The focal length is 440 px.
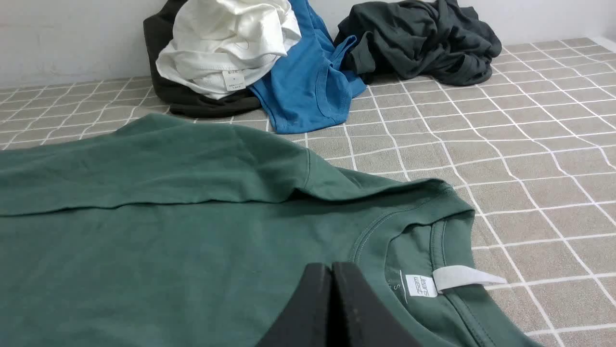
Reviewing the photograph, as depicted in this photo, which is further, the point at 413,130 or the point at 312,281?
the point at 413,130

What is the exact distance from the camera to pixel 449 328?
27.4 centimetres

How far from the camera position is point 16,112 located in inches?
26.37

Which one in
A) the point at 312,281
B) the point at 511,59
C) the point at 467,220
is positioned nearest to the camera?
the point at 312,281

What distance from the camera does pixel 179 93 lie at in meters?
0.600

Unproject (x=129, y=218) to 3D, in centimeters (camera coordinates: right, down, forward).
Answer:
(-17.5, 3.4, 40.7)

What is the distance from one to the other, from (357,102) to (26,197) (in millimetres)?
402

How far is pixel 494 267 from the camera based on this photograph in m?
0.328

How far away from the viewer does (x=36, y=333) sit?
0.301 m

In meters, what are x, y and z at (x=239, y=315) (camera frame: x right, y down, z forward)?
(-0.054, 0.093, 0.303)

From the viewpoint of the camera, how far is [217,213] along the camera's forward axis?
0.405m

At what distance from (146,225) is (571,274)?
348mm

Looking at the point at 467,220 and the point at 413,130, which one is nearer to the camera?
the point at 467,220

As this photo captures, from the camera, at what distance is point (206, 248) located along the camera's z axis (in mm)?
364

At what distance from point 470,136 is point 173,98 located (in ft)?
1.295

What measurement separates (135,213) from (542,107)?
0.487 m

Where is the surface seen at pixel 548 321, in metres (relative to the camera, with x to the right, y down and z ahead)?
(0.151, 0.091, 0.285)

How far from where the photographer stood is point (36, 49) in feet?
2.411

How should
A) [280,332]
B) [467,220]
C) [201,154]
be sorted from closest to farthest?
1. [280,332]
2. [467,220]
3. [201,154]

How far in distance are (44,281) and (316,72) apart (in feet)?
1.289

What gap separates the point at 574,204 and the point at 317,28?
451 mm

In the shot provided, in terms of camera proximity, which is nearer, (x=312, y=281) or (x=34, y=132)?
(x=312, y=281)

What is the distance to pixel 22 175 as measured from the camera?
470mm
